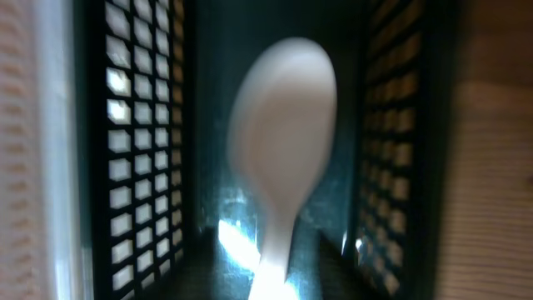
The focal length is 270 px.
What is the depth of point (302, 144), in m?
0.16
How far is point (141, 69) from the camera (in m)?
0.13
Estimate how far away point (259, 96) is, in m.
0.16
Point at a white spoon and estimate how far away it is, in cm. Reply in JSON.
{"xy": [281, 124], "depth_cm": 15.9}
